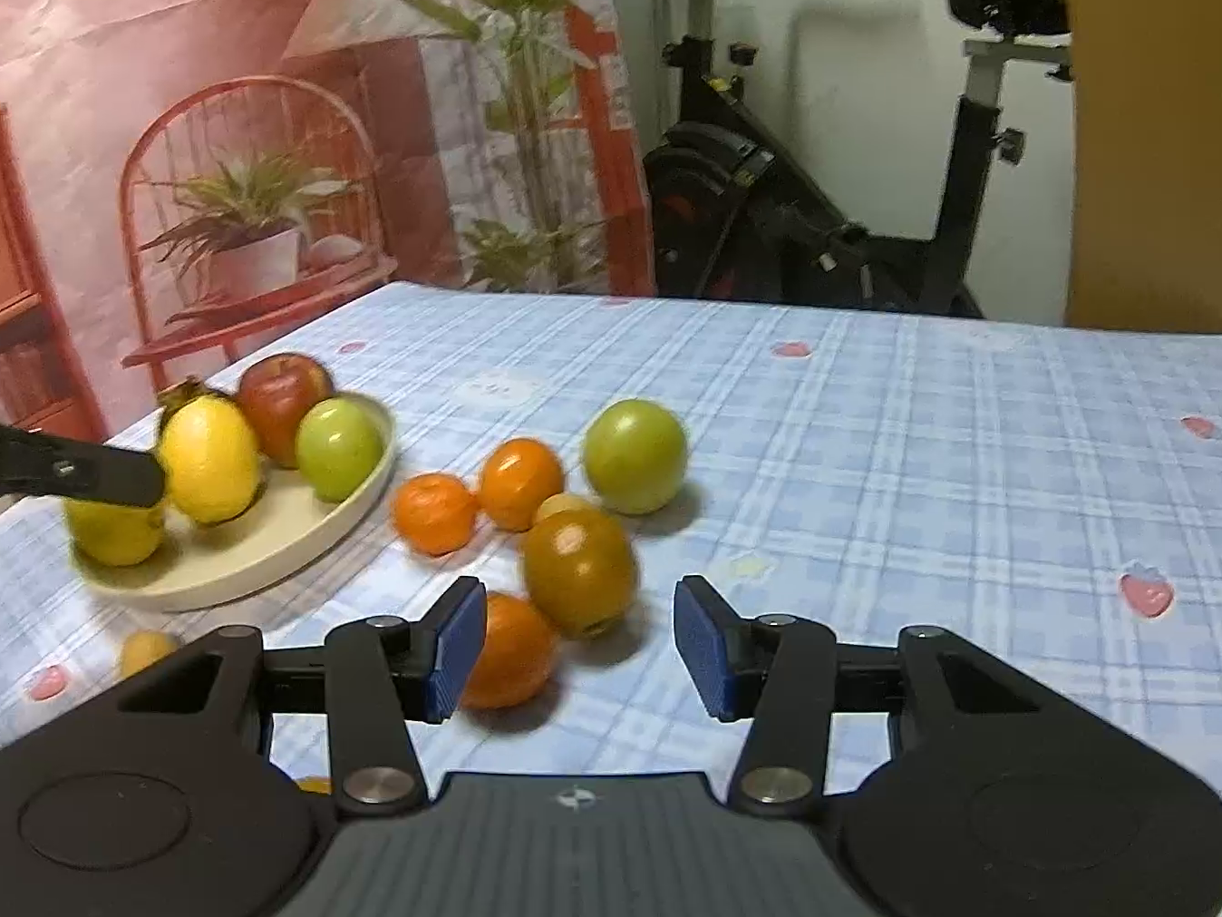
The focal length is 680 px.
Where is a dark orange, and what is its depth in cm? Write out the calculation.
Position in the image: (579, 571)
Opposite edges: (562, 511), (598, 634)
Span in the image = √((598 - 562)² + (634 - 511)²) = 128 px
Actual span ≈ 4.3 cm
Depth = focal length × actual span / span in the image = 680 × 4.3 / 128 = 22.8 cm
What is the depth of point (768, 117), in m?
1.393
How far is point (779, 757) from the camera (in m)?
0.061
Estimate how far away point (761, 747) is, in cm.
6.3
